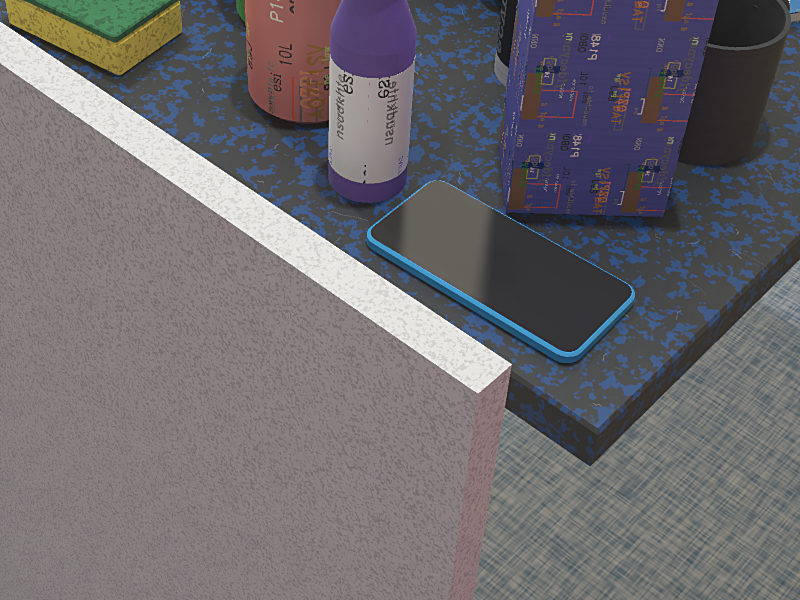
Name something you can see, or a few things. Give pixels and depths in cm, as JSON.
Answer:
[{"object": "phone", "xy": [502, 270], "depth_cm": 73.7}]

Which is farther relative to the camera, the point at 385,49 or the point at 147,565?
the point at 147,565

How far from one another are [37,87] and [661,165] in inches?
13.71

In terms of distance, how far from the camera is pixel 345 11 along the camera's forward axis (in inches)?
27.79

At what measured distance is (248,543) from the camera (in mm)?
713

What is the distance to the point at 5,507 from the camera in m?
1.00

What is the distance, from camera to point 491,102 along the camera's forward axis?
33.69 inches

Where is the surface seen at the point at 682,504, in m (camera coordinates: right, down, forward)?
(0.377, 0.273, 1.786)

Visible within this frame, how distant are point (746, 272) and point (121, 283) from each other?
1.144ft

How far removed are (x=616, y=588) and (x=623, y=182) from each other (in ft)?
3.38

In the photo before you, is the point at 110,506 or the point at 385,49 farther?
the point at 110,506

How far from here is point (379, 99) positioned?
72.9cm

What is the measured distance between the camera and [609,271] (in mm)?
752

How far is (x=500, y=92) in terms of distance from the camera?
86.4 centimetres

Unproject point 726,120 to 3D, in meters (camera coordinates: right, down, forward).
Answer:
(0.195, -0.107, 0.798)

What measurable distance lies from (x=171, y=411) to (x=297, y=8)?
0.24m

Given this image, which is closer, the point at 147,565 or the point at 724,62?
the point at 724,62

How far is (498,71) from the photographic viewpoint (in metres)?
0.87
